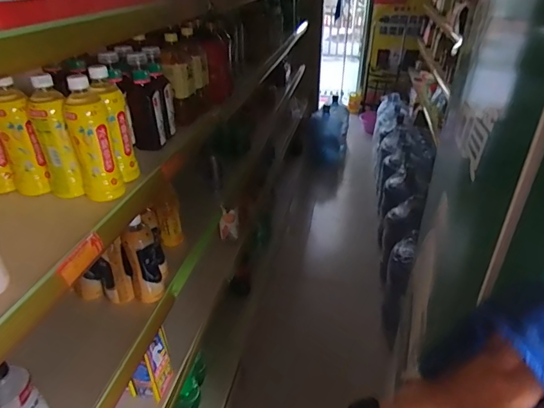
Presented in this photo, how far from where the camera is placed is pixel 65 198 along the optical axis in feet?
2.441

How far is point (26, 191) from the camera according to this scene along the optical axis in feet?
2.473

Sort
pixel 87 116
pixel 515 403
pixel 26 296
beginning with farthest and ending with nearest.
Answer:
pixel 87 116 → pixel 26 296 → pixel 515 403

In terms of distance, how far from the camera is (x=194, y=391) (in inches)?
54.38

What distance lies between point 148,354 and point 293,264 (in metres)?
1.801

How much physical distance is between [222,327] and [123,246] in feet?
3.344

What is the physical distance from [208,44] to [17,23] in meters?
0.644

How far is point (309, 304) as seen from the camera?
2659 millimetres

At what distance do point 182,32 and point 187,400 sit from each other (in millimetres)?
1157

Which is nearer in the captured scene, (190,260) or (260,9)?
(190,260)

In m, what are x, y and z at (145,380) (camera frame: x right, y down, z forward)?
(-0.314, 0.438, 0.996)

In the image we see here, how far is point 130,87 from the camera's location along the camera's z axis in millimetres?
892

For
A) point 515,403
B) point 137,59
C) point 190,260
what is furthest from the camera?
point 190,260

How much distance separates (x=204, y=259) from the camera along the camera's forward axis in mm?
1489

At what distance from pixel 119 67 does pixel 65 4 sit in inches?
11.35

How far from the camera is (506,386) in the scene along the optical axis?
0.261 m

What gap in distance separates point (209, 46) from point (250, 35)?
23.77 inches

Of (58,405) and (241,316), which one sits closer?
(58,405)

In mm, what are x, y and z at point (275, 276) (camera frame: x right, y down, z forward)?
(22, 459, 2545)

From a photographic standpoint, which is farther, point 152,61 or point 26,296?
point 152,61

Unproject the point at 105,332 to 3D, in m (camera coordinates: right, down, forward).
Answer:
(-0.316, 0.244, 0.764)

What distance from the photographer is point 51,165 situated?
28.16 inches

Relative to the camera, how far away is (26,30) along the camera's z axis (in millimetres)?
469
